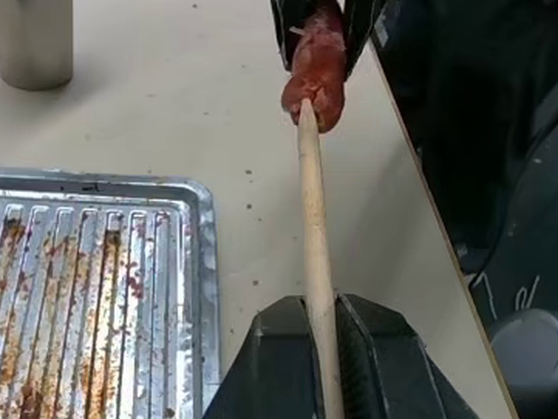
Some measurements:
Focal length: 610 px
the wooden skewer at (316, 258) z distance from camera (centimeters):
10
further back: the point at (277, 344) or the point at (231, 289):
point at (231, 289)
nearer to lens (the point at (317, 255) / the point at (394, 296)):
point at (317, 255)
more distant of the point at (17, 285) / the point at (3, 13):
point at (3, 13)
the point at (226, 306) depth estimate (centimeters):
28
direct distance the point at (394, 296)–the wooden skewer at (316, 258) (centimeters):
21
